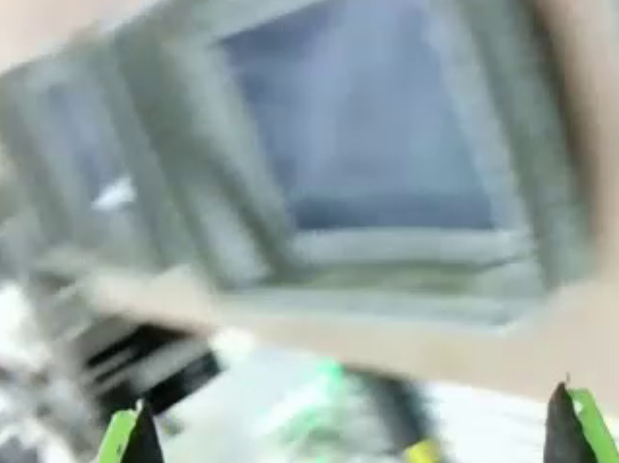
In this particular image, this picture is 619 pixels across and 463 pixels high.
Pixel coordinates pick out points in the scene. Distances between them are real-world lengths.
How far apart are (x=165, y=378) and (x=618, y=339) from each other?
177.3 cm

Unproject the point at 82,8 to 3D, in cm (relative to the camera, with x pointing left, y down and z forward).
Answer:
(22.2, -21.8, 64.8)

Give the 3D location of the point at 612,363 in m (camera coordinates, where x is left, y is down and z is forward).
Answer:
(-0.179, 0.078, 0.389)

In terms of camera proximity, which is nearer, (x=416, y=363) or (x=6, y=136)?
(x=416, y=363)

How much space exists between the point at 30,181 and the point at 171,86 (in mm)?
356

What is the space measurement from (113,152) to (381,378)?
0.375 m

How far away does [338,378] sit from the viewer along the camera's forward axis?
0.849 metres

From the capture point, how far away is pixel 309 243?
1.739 ft

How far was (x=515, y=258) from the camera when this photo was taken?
39.2 centimetres

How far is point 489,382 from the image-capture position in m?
0.472

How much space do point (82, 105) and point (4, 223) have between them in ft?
3.313

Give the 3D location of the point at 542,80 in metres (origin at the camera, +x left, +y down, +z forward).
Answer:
(-0.110, -0.072, 0.319)

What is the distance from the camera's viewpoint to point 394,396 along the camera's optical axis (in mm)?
768

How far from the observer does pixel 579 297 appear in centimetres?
38.9

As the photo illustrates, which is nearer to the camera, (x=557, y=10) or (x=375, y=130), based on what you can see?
(x=557, y=10)

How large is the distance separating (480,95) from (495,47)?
0.086ft

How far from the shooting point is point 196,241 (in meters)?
0.521

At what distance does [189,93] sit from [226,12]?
0.073 metres

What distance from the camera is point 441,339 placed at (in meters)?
0.490

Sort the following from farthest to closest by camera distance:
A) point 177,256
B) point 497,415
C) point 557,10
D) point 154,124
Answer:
point 497,415 → point 177,256 → point 154,124 → point 557,10

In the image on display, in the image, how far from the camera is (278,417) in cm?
86.3

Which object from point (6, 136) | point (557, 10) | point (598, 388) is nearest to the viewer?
point (557, 10)

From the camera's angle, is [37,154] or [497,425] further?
[37,154]
